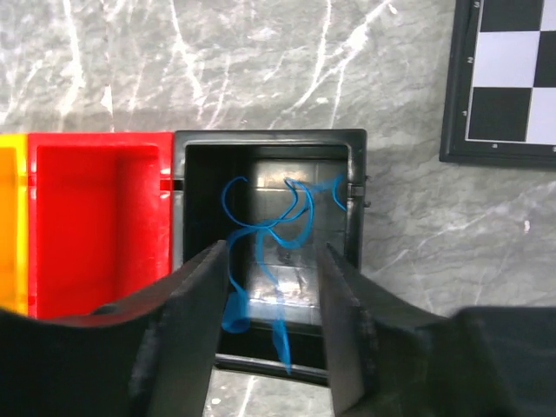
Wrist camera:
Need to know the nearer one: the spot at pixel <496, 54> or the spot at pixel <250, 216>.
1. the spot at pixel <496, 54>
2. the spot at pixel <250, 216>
1
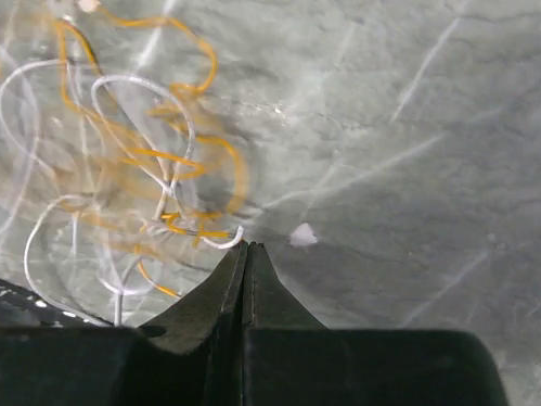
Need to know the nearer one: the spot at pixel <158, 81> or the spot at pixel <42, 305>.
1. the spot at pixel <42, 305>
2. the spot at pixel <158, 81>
2
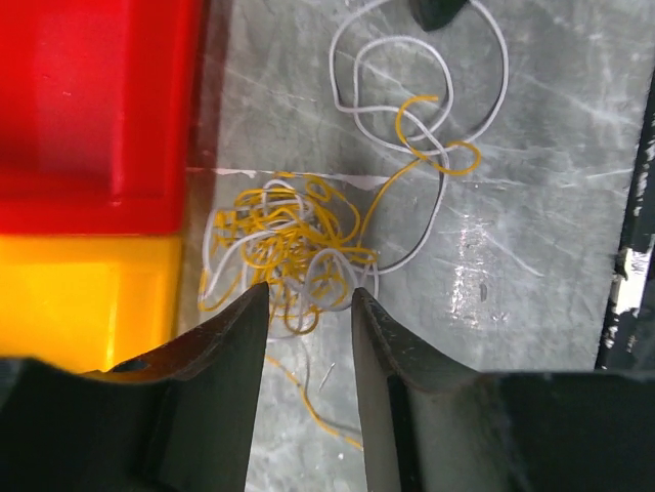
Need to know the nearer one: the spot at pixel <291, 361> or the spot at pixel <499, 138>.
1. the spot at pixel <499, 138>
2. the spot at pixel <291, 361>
1
